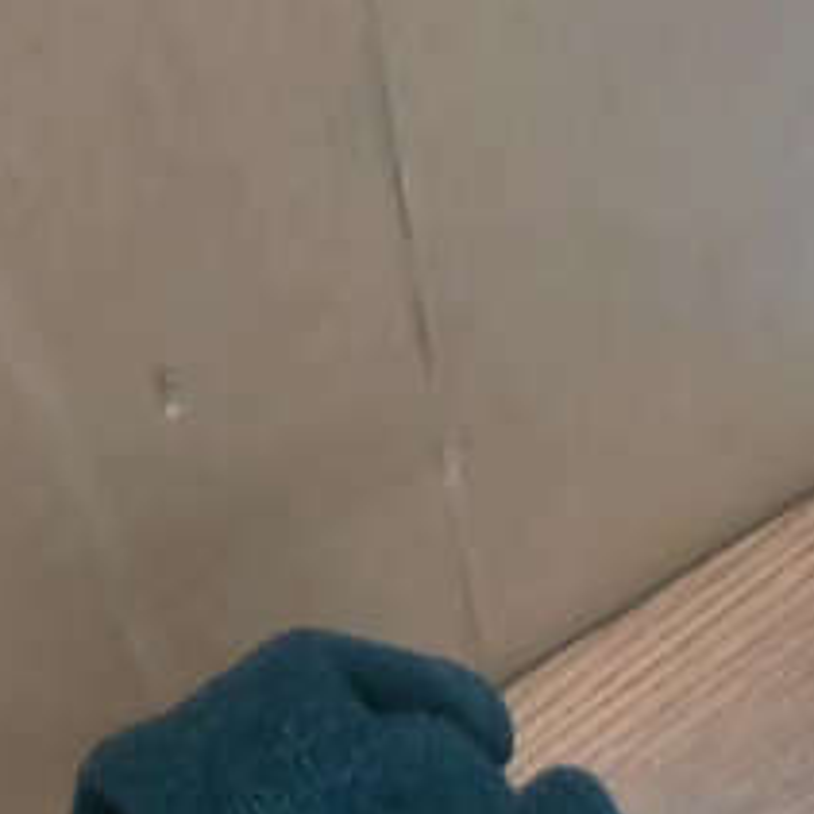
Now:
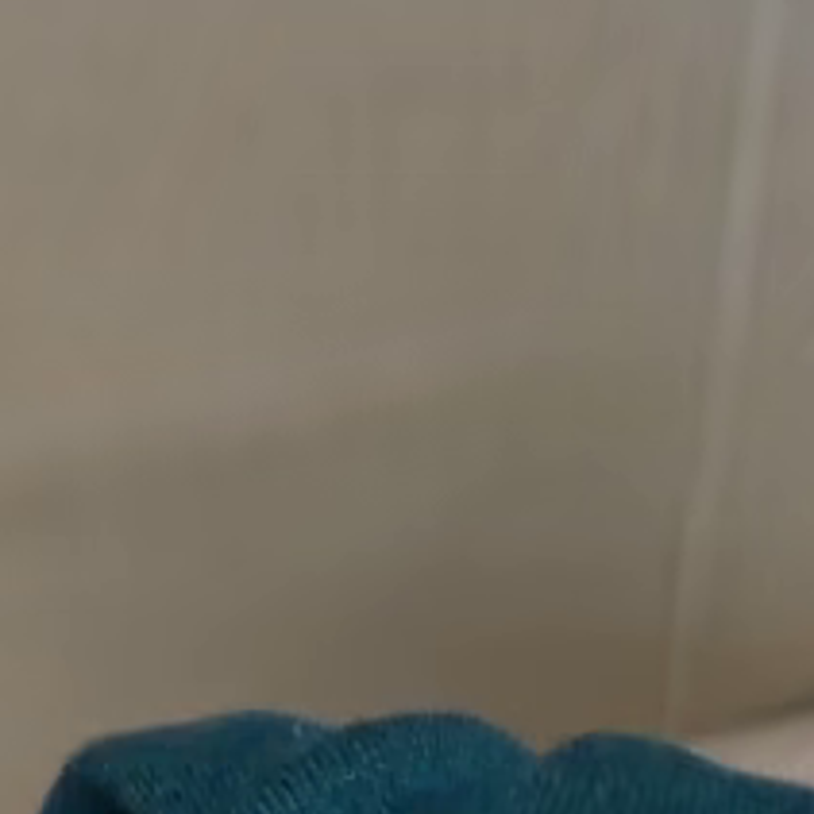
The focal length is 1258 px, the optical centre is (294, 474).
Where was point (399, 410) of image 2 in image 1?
out of view
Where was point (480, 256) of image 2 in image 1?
out of view
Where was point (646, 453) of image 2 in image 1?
[50, 581]
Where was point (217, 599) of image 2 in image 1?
out of view
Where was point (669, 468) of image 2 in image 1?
[85, 588]
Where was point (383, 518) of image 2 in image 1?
out of view
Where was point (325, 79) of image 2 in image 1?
out of view
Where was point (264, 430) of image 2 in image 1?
out of view
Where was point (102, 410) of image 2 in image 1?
out of view
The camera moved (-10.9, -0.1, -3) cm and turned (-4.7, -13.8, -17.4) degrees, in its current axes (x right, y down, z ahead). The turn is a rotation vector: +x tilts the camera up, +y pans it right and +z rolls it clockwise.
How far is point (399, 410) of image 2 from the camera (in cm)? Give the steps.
Same point in image 1: out of view, so can't triangulate
Depth ≈ 41.9 cm
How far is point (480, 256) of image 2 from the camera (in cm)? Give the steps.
Same point in image 1: out of view, so can't triangulate
Depth ≈ 38.0 cm
